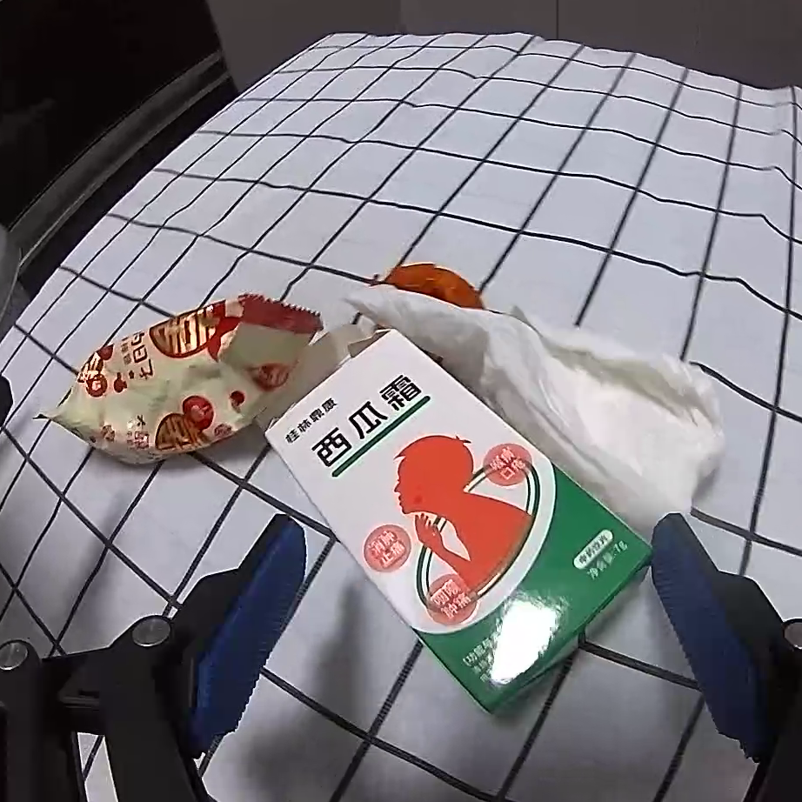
Input: In which direction, leftward or rightward from the camera, would a sideways sweep of the orange-printed wrapper bring it into contact with the white tissue?
Output: Rightward.
Input: Suppose a pointer is wrongly resting on the white tissue instead of the orange-printed wrapper. To fix it, should it slide left or right in the picture?
Output: Left.
